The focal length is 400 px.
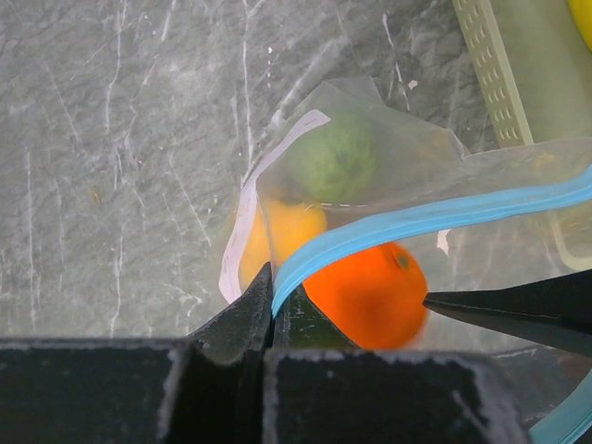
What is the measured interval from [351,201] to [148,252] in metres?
0.212

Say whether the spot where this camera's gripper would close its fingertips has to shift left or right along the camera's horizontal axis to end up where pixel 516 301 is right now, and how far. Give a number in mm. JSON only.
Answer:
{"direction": "right", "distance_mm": 76}

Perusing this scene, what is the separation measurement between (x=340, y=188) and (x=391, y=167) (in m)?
0.048

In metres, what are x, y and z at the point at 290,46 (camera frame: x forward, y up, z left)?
(0.350, 0.154, 0.004)

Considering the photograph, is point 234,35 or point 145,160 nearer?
point 234,35

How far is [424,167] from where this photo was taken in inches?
13.70

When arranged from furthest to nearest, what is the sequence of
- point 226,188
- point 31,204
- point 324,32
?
point 31,204
point 226,188
point 324,32

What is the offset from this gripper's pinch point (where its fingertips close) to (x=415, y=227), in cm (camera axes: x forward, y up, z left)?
(-4.2, 1.7, -3.8)

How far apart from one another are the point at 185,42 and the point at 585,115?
0.347 metres

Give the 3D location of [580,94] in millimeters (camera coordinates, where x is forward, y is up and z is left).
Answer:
(318, 103, -230)

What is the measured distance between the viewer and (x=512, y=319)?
0.127 meters

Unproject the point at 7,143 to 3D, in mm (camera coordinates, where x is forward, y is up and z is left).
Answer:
(411, 81, 298)

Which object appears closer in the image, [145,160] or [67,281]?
[145,160]

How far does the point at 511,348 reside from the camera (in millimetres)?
361

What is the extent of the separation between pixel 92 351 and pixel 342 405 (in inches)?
0.85

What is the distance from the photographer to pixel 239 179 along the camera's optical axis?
378mm

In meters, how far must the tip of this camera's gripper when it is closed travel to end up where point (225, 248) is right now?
0.250

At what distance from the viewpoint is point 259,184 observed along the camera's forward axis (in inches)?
14.69

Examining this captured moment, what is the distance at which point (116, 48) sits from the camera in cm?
37.6

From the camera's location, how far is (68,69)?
0.387 metres

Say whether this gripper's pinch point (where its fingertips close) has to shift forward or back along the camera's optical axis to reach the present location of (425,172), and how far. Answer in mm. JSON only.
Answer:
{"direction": "forward", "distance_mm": 199}

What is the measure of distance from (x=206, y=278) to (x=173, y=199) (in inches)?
3.36

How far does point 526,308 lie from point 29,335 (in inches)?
19.85

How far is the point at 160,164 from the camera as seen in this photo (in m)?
0.387

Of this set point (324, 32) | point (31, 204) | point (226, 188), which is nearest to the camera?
point (324, 32)

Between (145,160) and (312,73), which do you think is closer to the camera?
(312,73)

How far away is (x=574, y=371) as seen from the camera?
13.98 inches
